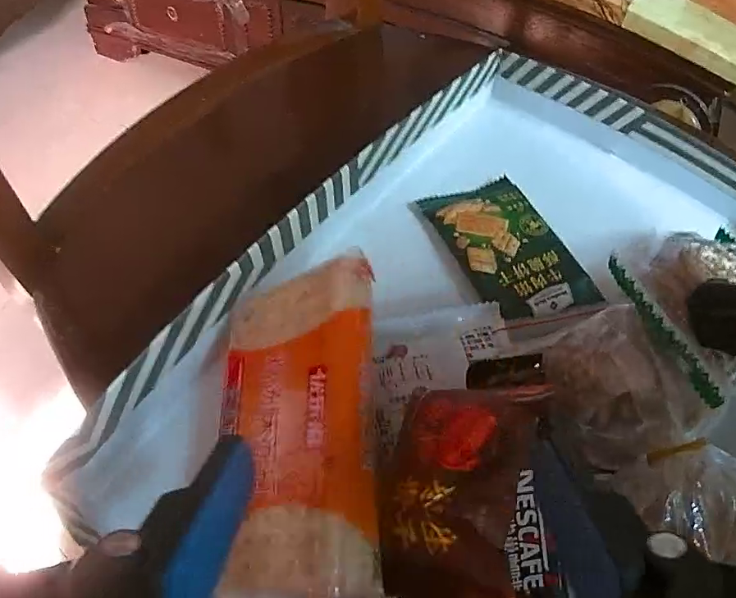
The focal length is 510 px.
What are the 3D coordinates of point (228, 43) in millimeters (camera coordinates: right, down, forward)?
(-271, -489, 853)

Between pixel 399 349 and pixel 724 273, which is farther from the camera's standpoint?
pixel 399 349

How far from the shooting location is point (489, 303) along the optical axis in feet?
0.661

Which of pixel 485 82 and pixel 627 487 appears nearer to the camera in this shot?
pixel 627 487

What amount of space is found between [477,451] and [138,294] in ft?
0.565

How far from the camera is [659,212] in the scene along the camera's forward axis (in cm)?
24.7

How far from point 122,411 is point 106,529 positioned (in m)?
0.043

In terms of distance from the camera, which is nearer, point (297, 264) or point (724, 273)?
point (724, 273)

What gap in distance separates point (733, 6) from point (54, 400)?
1198 millimetres

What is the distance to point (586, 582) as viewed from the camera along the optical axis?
0.073m

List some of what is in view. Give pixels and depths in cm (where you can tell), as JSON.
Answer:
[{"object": "dark wooden table", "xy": [203, 174], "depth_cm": 26.7}, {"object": "red-brown packet", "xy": [457, 502], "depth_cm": 11.9}, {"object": "green cracker packet", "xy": [506, 248], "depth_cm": 21.6}, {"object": "Nescafe stick", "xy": [535, 568], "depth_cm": 13.0}, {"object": "orange-and-clear wafer packet", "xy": [309, 445]}]

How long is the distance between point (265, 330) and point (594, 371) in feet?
0.355

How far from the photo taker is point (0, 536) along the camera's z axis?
550 millimetres

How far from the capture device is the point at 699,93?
441 millimetres

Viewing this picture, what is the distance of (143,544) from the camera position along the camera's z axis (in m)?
0.073

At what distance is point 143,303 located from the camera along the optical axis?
21.9cm

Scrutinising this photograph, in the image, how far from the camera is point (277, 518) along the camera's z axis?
0.398 ft

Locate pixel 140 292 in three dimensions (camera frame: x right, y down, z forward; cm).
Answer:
(-10.8, -0.4, 22.2)
